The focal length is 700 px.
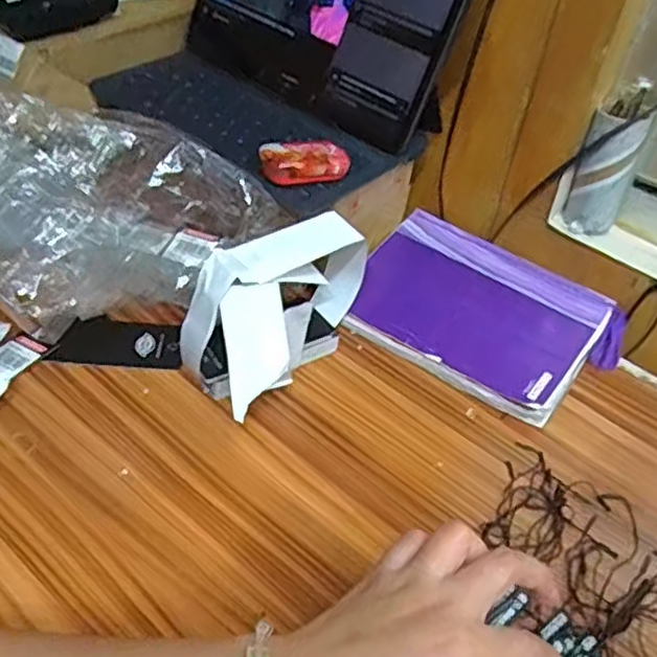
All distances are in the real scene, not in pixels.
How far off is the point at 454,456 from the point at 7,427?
314 millimetres

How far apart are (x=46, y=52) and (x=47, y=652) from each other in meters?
0.503

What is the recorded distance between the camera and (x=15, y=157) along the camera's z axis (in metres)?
0.528

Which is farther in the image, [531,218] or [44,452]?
[531,218]

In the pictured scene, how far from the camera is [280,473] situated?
0.489 metres

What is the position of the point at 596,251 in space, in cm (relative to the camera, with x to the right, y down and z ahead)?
(22.8, -6.5, 59.8)

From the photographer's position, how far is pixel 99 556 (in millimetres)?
425

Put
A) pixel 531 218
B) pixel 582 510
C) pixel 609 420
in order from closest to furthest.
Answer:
pixel 582 510 < pixel 609 420 < pixel 531 218

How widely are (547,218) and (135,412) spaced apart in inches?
14.80

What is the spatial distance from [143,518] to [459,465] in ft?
0.720

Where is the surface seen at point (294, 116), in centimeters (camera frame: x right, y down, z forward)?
(-3.1, -19.0, 63.3)

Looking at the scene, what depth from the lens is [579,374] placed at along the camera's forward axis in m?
0.577

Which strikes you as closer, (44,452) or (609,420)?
(44,452)

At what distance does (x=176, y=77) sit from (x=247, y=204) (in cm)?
22.0

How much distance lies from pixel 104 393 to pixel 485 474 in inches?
11.13

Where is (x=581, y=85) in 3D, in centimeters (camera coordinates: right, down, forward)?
(19.3, -18.5, 53.7)

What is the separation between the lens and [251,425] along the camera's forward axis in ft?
1.678

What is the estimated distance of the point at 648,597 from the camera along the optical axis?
1.430 feet

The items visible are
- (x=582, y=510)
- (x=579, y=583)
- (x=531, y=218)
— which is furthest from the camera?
(x=531, y=218)

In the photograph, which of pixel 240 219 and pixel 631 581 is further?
pixel 240 219

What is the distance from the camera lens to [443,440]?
1.704 ft

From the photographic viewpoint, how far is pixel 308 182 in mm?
543

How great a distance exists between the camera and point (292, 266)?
1.645 feet
